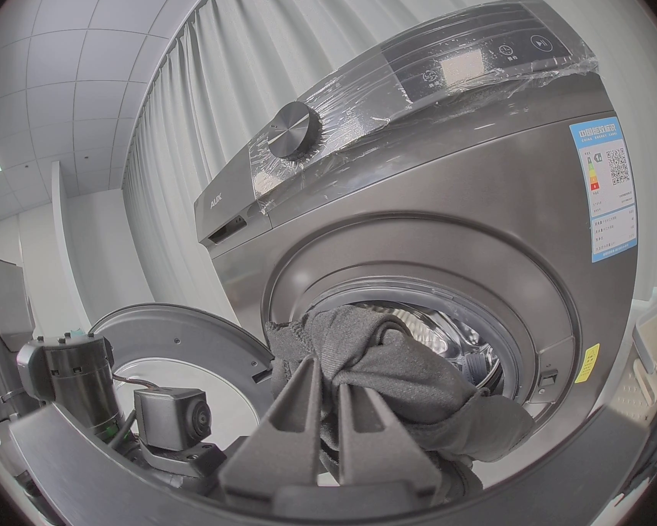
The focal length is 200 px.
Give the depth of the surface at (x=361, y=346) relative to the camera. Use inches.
From the viewpoint of this photo, the surface at (x=361, y=346) is 2.8 inches away.
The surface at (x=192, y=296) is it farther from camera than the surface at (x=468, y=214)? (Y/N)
Y.
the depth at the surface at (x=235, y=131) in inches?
In this image, the depth of the surface at (x=235, y=131) is roughly 33.8 inches.
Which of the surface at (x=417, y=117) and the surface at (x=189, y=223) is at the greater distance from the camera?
Of the surface at (x=417, y=117) and the surface at (x=189, y=223), the camera is farther from the surface at (x=189, y=223).
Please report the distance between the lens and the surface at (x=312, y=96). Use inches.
The photo places the surface at (x=312, y=96) at a depth of 6.4 inches.
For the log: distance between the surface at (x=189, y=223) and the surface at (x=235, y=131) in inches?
The surface at (x=235, y=131) lies at a distance from the surface at (x=189, y=223) of about 34.5 inches.
